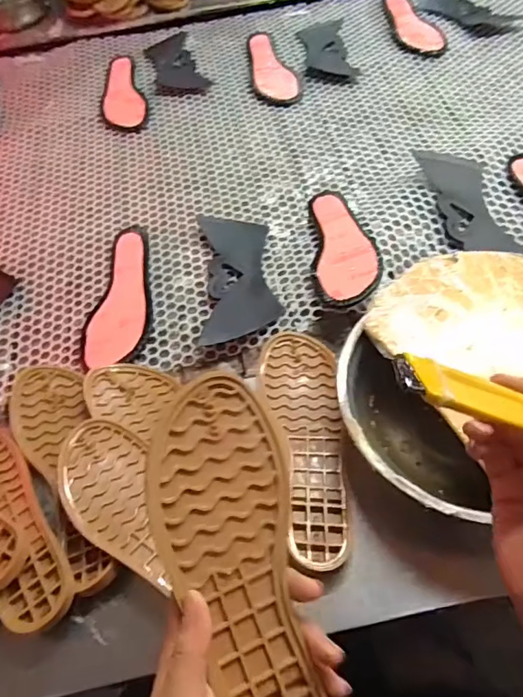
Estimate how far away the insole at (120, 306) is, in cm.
61.5
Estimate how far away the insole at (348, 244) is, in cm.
60.0
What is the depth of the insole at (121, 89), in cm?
87.0
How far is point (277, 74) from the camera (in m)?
0.87
